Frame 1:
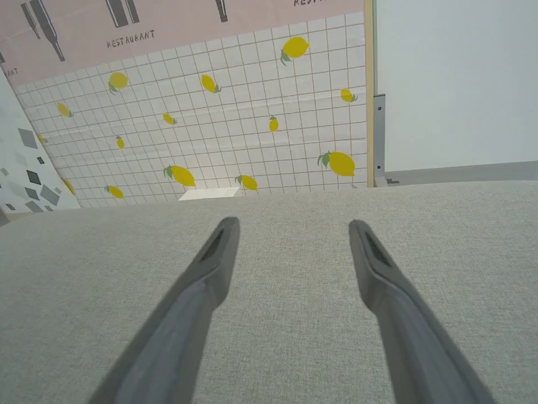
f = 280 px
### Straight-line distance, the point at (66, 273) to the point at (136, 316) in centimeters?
15.3

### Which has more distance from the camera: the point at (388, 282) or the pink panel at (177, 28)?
pink panel at (177, 28)

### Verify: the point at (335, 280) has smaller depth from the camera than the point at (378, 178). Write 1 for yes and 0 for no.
1

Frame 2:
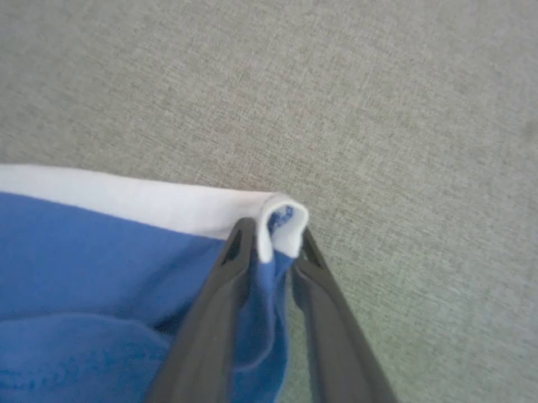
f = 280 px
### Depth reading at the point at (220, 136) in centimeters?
10.3

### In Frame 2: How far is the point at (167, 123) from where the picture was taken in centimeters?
10.1

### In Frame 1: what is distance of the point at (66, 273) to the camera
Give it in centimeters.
34.9

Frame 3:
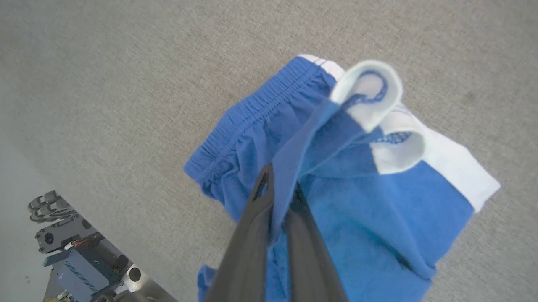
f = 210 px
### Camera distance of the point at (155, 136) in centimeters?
17.4

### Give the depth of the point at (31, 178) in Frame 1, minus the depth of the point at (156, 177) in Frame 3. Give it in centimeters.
108.1

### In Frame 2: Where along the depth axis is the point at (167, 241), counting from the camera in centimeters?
9.0

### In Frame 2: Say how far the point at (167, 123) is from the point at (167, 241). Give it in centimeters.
4.4

